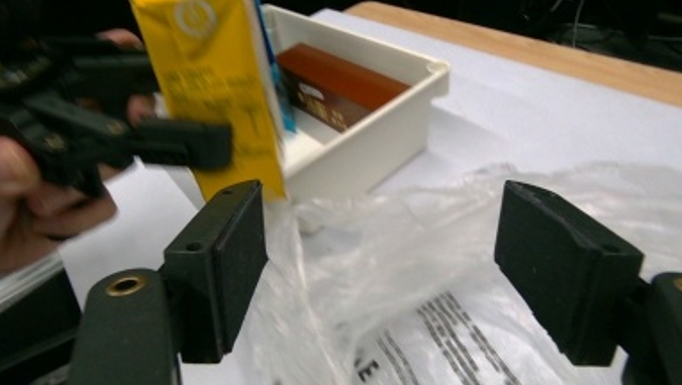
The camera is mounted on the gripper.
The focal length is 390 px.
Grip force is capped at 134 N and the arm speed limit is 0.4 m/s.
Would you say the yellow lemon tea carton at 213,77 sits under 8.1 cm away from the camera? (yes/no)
No.
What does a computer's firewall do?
Filters network traffic
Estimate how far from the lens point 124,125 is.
As far as I can tell, point 124,125 is 16.7 cm from the camera.
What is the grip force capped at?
134 N
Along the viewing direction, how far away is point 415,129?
The distance from the camera to point 415,129 is 33.7 cm.
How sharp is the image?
Somewhat blurry
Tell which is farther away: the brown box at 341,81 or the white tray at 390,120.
As for the brown box at 341,81 and the white tray at 390,120, the farther away is the brown box.
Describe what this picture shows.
Open black gripper jaws are over a clear plastic bag on a white surface, while another black gripper with a hand near it is by a yellow carton next to a white bin.
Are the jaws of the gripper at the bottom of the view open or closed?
Open
